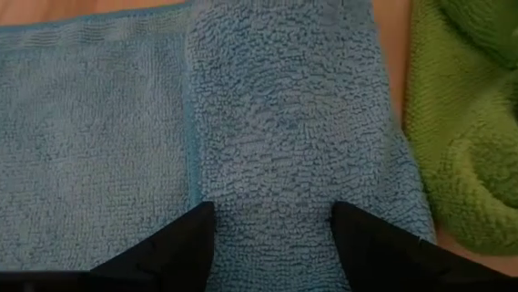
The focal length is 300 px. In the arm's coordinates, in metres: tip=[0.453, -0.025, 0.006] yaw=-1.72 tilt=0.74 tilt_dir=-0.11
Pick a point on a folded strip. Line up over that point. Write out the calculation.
Folded strip: at (272, 137)
Going straight down, the gripper lands at: (280, 218)
Gap right in the picture: about -0.002 m
Gap up in the picture: about 0.030 m
Picture right, in the arm's axes = (cos(yaw), sin(yaw)) = (cos(-1.72), sin(-1.72)) = (-0.149, -0.989)
Picture up, in the arm's axes = (-sin(yaw), cos(yaw)) = (0.989, -0.149)
Move = gap right * picture right + gap up * picture up = -0.002 * (-0.149, -0.989) + 0.030 * (0.989, -0.149) = (0.030, -0.002) m
Goal = tip + move = (0.453, -0.025) + (0.030, -0.002) = (0.483, -0.027) m
Distance to move = sqrt(0.030^2 + (-0.002)^2) = 0.030 m
Lined up before moving (within 0.02 m)? 0.030 >= 0.02, so no
